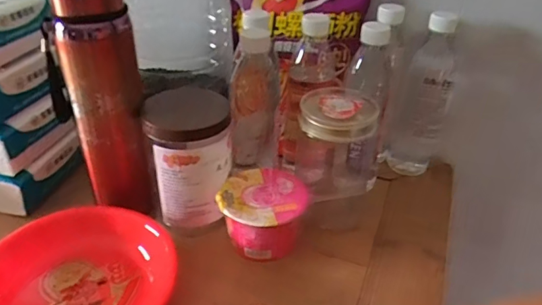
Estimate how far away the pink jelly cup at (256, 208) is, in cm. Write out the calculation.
Edge pixels: (215, 199), (309, 199)
True span ≈ 10.9 cm
Span in the image = 309 - 215 = 94 px
Focal length ≈ 460 px
Distance = focal length · true span / span in the image = 460 · 10.9 / 94 = 53.3 cm
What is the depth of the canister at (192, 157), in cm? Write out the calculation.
Edge pixels: (184, 86), (190, 229)
True span ≈ 16.3 cm
Span in the image = √((190 - 184)² + (229 - 86)²) = 143 px
Distance = focal length · true span / span in the image = 460 · 16.3 / 143 = 52.4 cm
